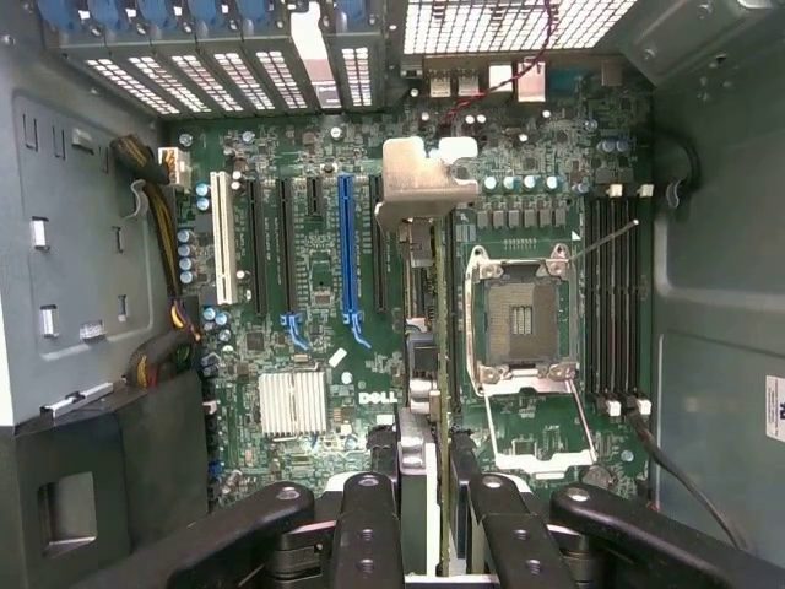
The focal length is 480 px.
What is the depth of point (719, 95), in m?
0.26
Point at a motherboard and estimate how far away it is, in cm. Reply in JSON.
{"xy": [497, 307], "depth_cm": 32.7}
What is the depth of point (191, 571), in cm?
7.7
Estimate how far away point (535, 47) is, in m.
0.28
